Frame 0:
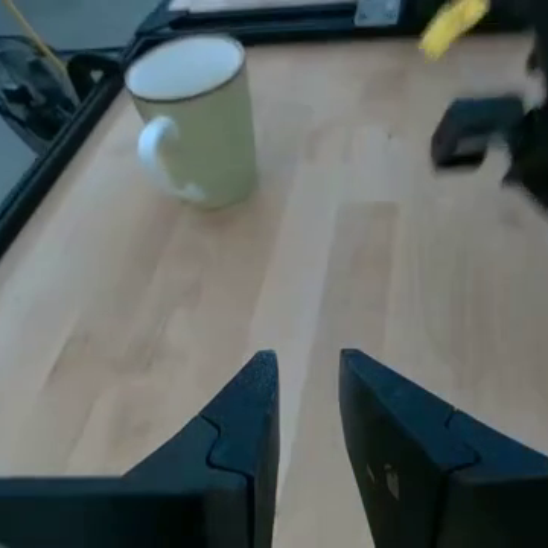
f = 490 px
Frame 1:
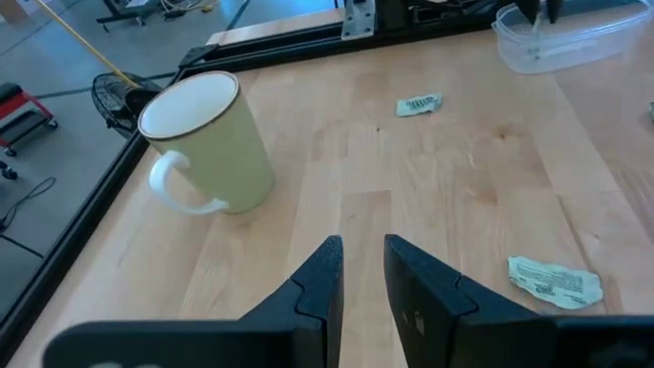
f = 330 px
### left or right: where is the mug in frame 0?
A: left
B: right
A

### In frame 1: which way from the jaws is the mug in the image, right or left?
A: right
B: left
B

